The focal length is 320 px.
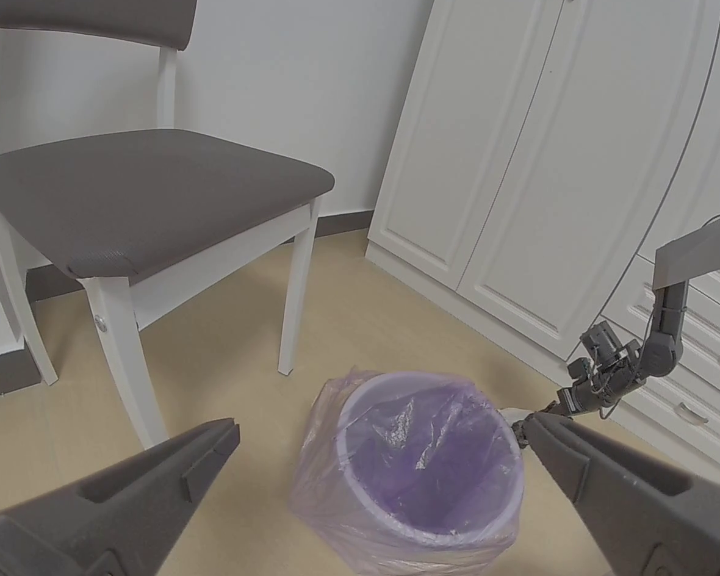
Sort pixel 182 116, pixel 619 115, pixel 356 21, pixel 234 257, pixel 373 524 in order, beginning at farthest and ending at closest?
pixel 356 21 → pixel 182 116 → pixel 619 115 → pixel 234 257 → pixel 373 524

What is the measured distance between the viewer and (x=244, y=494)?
439 mm

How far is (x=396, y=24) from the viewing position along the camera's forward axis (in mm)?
920

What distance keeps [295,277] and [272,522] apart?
0.40 meters

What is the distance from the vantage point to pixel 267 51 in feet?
2.33

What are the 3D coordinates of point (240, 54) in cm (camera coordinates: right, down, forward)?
(-32.1, -60.0, 66.8)

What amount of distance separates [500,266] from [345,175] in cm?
69.3

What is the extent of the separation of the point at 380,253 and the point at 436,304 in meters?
0.28

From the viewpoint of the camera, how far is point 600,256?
664 millimetres

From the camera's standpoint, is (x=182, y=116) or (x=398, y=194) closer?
(x=182, y=116)

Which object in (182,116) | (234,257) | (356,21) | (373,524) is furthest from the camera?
(356,21)

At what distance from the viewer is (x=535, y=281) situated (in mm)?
801

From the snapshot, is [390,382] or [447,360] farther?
[447,360]

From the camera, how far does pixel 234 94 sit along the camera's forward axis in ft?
2.38

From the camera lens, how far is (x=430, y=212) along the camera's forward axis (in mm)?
971

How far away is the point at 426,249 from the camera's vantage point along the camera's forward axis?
3.335 feet

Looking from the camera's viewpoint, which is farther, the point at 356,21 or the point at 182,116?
the point at 356,21

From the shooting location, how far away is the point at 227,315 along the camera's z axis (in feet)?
2.55

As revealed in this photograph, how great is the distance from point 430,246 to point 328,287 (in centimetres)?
35.4

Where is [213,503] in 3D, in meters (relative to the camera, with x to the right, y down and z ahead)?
(-0.228, 0.333, 0.412)

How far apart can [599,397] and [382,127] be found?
3.865 ft

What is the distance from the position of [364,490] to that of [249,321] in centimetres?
58.9

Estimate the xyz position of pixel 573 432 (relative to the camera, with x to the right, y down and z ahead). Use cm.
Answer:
(5.5, 3.9, 6.8)
